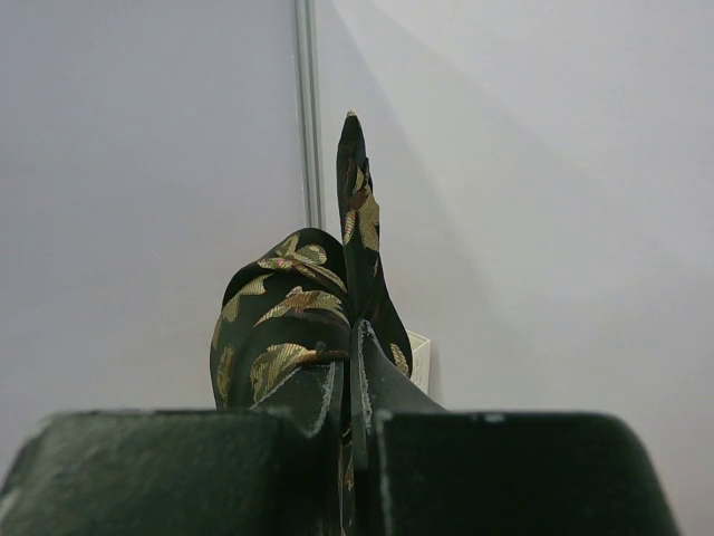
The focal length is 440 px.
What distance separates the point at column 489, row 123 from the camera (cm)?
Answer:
61.9
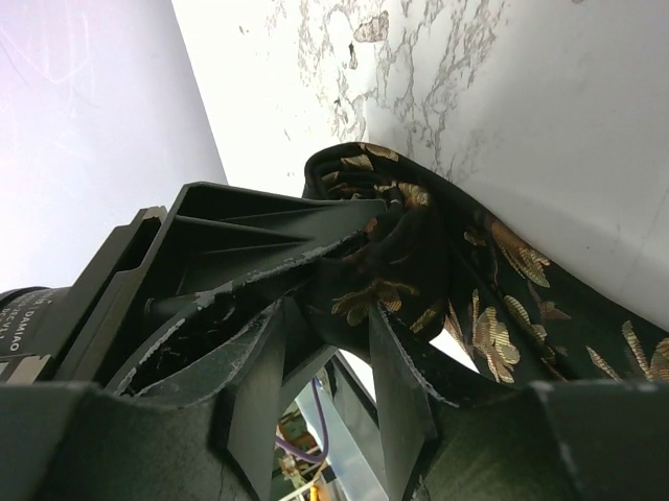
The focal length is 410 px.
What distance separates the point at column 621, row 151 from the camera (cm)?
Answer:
8.9
